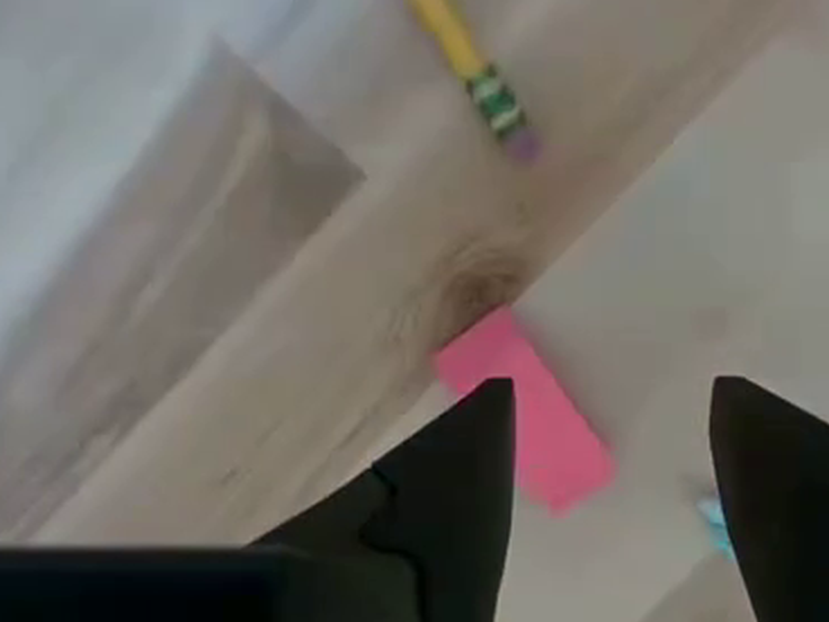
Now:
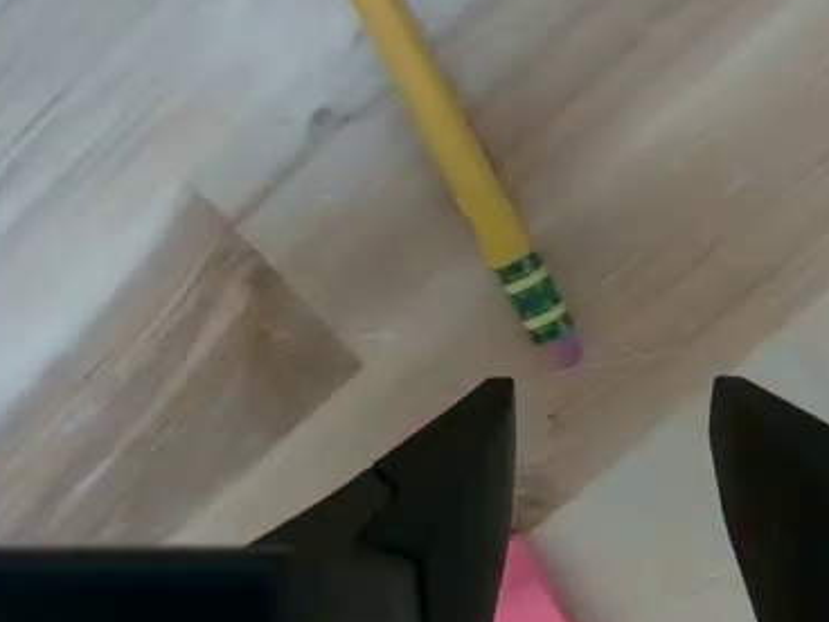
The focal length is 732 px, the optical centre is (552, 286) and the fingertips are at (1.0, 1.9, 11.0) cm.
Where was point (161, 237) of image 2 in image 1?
[194, 80]
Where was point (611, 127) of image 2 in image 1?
out of view
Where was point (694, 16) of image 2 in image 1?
out of view
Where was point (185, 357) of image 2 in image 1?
[223, 177]
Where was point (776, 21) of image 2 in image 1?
out of view
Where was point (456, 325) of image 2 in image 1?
[436, 133]
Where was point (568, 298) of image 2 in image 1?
[522, 101]
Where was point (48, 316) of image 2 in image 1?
[108, 150]
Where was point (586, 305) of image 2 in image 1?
[537, 106]
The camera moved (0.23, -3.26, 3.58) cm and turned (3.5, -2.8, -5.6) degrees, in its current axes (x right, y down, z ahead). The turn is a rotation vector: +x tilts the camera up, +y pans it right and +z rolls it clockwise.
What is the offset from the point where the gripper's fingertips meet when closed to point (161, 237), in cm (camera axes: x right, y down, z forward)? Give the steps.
In image 1: (194, 80)
Lens distortion: small
With the camera's turn undone = (194, 80) rotated by (-3.5, 2.8, 5.6) degrees = (261, 101)
Disparity in y = 101 − 237 = -136 px
Pixels from centre = 101 − 286 = -185 px
Depth = (focal length × move down − pixels from centre × move ahead) / disparity = (732 × (-3.26) − (-185) × 3.58) / (-136) = (-2386.32 − (-662.3)) / (-136) = -1724.02 / (-136) = 12.7 cm
Right of the camera = (x − centre x) × depth / focal length = (161 − 552) × 12.7 / 732 = -6.8 cm
Down from the camera = (y − centre y) × depth / focal length = (237 − 286) × 12.7 / 732 = -0.9 cm
Offset = (right, down, depth) − fingertips = (-6.8, -0.9, 12.7) − (1.0, 1.9, 11.0) = (-7.8, -2.8, 1.7) cm
Between the fingers? no
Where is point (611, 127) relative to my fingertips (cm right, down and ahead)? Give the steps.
In image 1: out of view, so can't triangulate
Depth ≈ 12.5 cm
Right of the camera = (x − centre x) × depth / focal length = (611 − 552) × 12.5 / 732 = 1.0 cm
Down from the camera = (y − centre y) × depth / focal length = (127 − 286) × 12.5 / 732 = -2.7 cm
Offset = (right, down, depth) − fingertips = (1.0, -2.7, 12.5) − (1.0, 1.9, 11.0) = (0.0, -4.6, 1.5) cm
Between the fingers? no
